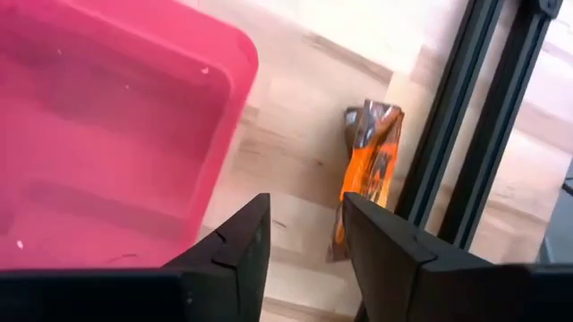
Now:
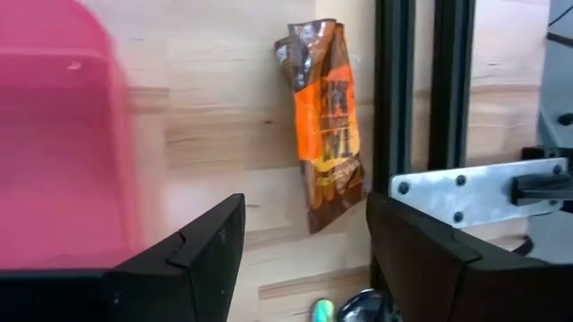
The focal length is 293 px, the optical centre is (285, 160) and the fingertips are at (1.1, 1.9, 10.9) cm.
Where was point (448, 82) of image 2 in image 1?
[471, 186]
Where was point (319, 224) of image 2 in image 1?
[333, 258]
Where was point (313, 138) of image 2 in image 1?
[355, 188]
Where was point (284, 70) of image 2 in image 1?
[348, 130]
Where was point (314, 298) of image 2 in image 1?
out of view
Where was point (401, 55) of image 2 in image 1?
[439, 153]
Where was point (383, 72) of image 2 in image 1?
[420, 161]
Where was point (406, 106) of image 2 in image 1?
[432, 192]
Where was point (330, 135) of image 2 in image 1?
[365, 192]
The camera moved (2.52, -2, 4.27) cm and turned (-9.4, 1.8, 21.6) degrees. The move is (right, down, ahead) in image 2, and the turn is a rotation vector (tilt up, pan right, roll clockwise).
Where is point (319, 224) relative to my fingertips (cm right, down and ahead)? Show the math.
Match in image 1: (333, 258)
Lens distortion: small
Without the rotation = (333, 258) rotated by (9.4, -1.8, -21.6) degrees = (345, 186)
Parallax in y = 186 − 224 = -38 px
Pixels from centre = 186 − 160 = 26 px
Depth = (focal length × move down − pixels from centre × move ahead) / parallax = (293 × (-2) − 26 × 4.27) / (-38) = (-586 − 111.02) / (-38) = -697.02 / (-38) = 18.3 cm
Right of the camera = (x − centre x) × depth / focal length = (319 − 285) × 18.3 / 293 = 2.1 cm
Down from the camera = (y − centre y) × depth / focal length = (224 − 160) × 18.3 / 293 = 4.0 cm
From the fingertips = (right, down, depth) − fingertips = (2.1, 4.0, 18.3) − (1.1, 1.9, 10.9) = (1.0, 2.1, 7.4) cm
Between the fingers? no
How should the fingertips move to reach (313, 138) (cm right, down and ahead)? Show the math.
Match in image 1: (355, 188)
Lens distortion: small
Without the rotation = (355, 188) rotated by (9.4, -1.8, -21.6) degrees = (342, 115)
Parallax in x = 342 − 313 = 29 px
Pixels from centre = 342 − 285 = 57 px
Depth = (focal length × move right − pixels from centre × move ahead) / parallax = (293 × 2.52 − 57 × 4.27) / 29 = (738.36 − 243.39) / 29 = 494.97 / 29 = 17.1 cm
Right of the camera = (x − centre x) × depth / focal length = (313 − 285) × 17.1 / 293 = 1.6 cm
Down from the camera = (y − centre y) × depth / focal length = (138 − 160) × 17.1 / 293 = -1.3 cm
From the fingertips = (right, down, depth) − fingertips = (1.6, -1.3, 17.1) − (1.1, 1.9, 10.9) = (0.5, -3.2, 6.2) cm
Between the fingers? no
